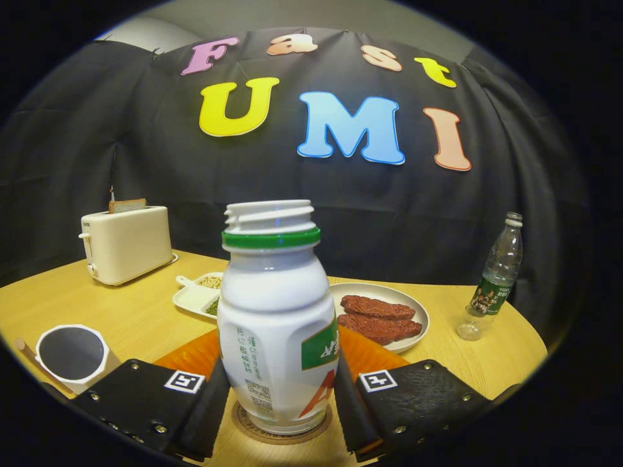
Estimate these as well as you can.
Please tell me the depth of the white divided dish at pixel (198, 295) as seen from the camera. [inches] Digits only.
11.3
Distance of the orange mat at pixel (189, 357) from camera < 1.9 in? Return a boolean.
false
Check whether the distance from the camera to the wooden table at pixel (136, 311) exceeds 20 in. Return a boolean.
false
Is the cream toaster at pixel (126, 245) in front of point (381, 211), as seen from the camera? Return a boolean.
true
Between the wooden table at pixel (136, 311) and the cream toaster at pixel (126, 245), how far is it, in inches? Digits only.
7.0
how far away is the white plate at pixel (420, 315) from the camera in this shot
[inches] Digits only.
10.7
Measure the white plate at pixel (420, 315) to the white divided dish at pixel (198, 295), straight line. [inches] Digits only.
13.7
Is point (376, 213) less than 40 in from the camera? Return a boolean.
true
